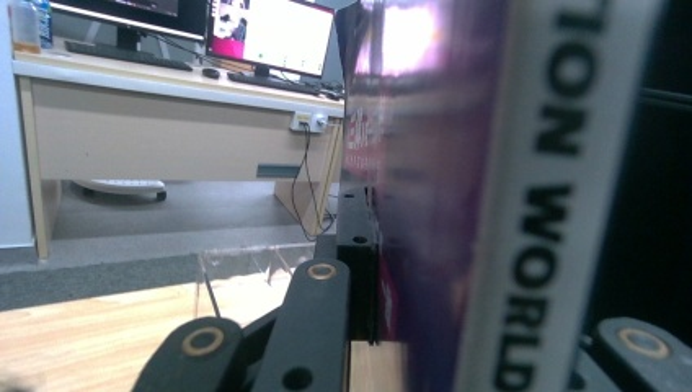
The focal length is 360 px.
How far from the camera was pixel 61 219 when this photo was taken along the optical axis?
1.535 m

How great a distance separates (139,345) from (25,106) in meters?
1.116

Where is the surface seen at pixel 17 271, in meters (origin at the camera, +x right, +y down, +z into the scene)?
(-1.142, 0.262, 1.220)

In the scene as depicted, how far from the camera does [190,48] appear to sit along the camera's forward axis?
65.32 inches

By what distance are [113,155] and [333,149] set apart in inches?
36.68

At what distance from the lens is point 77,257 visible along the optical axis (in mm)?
1354

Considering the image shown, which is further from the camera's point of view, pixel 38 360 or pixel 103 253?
pixel 103 253

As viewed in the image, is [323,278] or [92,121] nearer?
[323,278]

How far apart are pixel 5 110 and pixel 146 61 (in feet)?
1.689

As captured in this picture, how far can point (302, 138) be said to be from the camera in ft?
5.456

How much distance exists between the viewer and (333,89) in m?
1.908

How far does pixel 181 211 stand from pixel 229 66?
2.542 ft

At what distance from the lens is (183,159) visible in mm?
1423

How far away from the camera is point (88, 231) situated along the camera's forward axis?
1507 mm

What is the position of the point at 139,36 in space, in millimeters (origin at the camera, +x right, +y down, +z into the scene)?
(-921, -710, 1563)

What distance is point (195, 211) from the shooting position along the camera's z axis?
6.118 ft

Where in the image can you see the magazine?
(457, 203)

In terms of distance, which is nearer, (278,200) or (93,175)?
(93,175)
